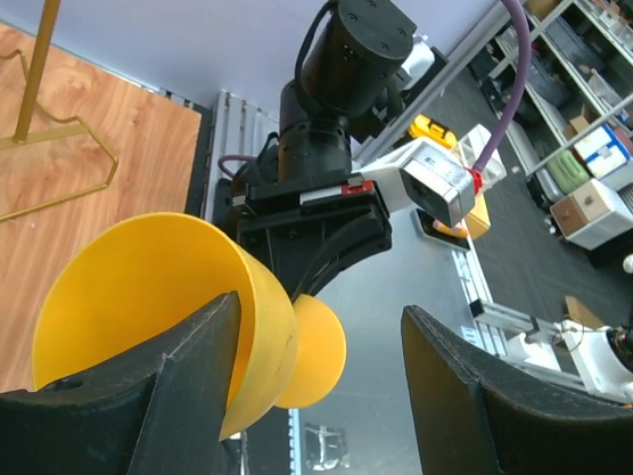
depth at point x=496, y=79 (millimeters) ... 4805
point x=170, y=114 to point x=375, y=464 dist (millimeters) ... 547
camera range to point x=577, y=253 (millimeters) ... 3696
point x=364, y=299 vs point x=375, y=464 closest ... point x=375, y=464
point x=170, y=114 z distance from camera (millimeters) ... 658
